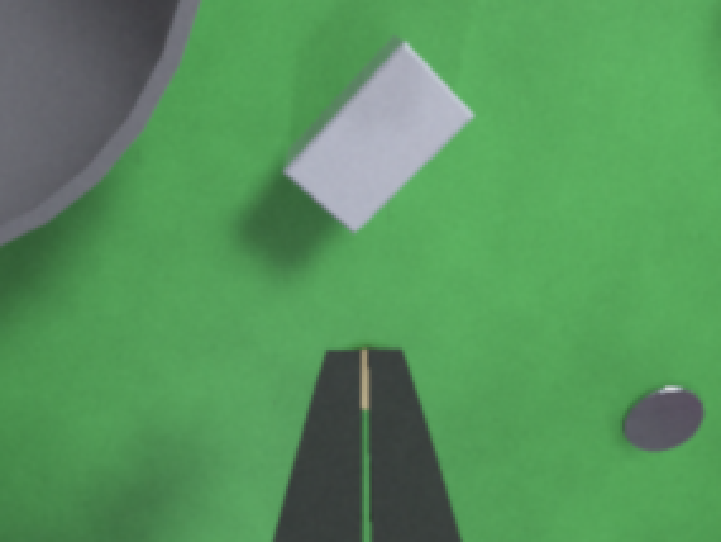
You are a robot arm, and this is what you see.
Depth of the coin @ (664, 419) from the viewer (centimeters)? 19
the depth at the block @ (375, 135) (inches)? 5
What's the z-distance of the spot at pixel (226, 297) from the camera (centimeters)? 16
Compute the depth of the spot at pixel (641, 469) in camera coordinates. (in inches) 8
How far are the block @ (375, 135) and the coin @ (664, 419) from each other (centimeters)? 14
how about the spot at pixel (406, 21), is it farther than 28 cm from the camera nope
